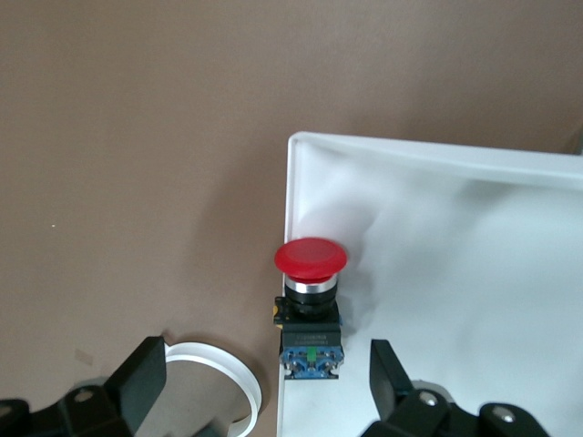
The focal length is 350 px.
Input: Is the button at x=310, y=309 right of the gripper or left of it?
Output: Right.
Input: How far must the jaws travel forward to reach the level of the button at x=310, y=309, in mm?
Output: Roughly 30 mm.
